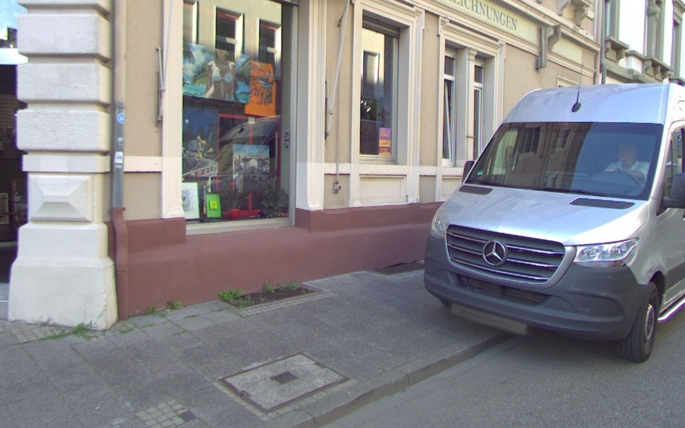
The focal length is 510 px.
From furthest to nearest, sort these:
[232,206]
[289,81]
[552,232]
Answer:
[289,81] > [232,206] > [552,232]

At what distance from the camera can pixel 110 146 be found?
4590 mm

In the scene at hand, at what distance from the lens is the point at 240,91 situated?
21.0 feet

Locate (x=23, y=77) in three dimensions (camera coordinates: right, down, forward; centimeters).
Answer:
(-284, -117, 428)

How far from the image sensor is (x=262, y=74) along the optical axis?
6.61 m

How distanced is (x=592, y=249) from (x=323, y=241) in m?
3.25

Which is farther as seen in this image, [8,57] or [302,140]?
[302,140]

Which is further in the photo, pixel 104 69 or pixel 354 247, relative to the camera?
pixel 354 247

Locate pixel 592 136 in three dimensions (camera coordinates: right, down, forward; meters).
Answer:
(2.96, -0.89, 6.21)

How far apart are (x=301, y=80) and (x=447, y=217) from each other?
2.75 m

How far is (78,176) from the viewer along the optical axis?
441 centimetres

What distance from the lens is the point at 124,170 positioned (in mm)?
4649

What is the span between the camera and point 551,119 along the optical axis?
556 cm

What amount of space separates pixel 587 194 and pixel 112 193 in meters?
4.36

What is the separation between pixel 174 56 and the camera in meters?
5.03

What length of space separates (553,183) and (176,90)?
3.86 m

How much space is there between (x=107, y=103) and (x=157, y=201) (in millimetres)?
1042

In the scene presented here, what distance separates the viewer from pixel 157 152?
4.99m

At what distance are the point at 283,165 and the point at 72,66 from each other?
3229mm

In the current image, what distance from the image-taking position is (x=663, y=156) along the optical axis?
15.7 feet

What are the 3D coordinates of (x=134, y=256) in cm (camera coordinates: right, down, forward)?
(-198, 39, 476)

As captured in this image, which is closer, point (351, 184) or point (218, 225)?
point (218, 225)

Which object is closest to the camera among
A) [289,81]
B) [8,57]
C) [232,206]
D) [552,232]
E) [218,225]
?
[552,232]
